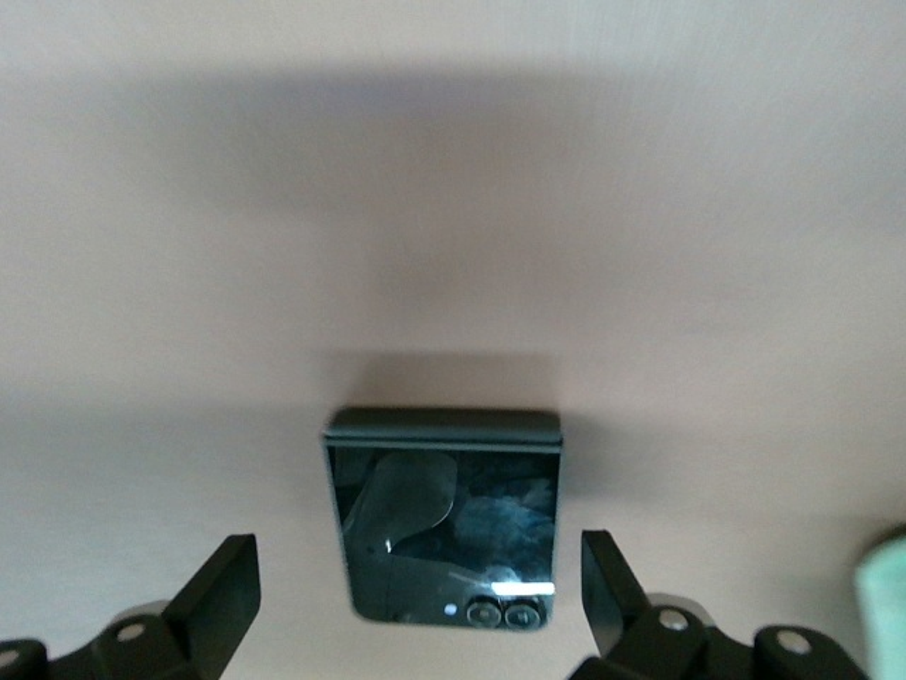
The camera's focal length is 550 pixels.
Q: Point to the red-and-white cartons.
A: The camera can't see the red-and-white cartons from here.
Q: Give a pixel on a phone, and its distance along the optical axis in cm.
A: (443, 519), 17 centimetres
